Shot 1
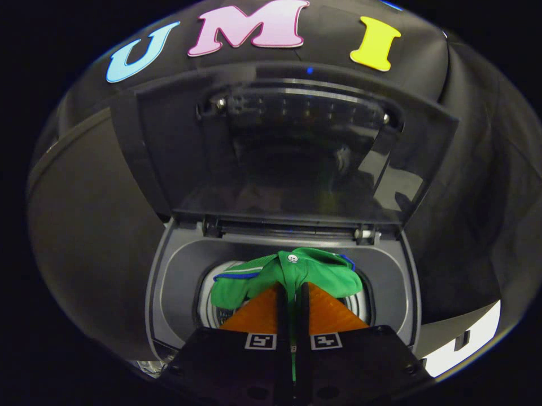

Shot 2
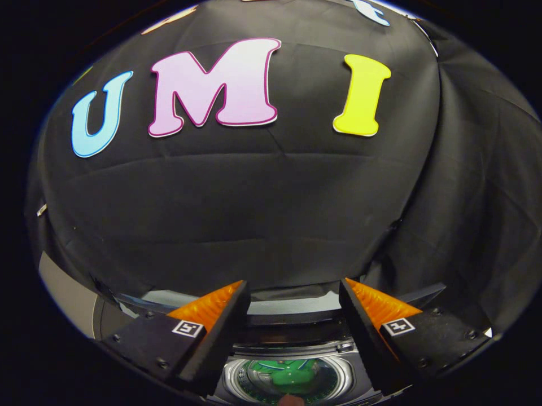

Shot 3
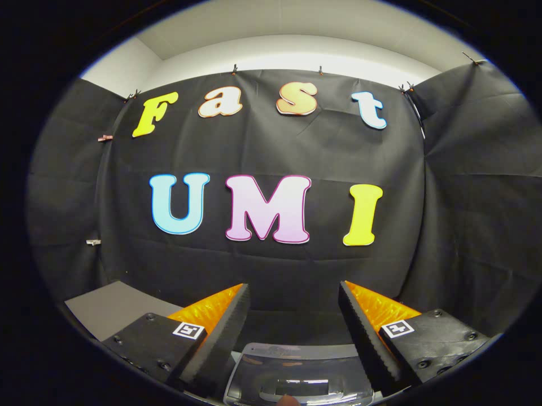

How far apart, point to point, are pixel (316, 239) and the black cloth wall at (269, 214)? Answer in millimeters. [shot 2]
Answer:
It comes to 214mm.
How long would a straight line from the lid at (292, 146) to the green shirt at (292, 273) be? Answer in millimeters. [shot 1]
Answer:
It comes to 145mm.
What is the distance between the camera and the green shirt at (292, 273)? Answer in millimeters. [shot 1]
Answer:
135mm, roughly.
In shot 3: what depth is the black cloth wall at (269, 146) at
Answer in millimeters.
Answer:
The black cloth wall at (269, 146) sits about 749mm away.
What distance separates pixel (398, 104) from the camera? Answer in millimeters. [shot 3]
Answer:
710mm from the camera.
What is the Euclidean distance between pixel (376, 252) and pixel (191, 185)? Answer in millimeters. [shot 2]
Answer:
Just about 827mm.
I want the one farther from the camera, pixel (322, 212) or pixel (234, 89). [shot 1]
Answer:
The farther one is pixel (322, 212).
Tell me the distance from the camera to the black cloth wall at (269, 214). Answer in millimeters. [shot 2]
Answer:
Estimated at 570mm.
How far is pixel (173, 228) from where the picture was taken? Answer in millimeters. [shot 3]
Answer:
Close to 773mm.
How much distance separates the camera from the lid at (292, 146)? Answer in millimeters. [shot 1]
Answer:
It's 191mm away.
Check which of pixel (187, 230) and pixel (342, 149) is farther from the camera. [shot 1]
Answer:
Pixel (187, 230) is farther.
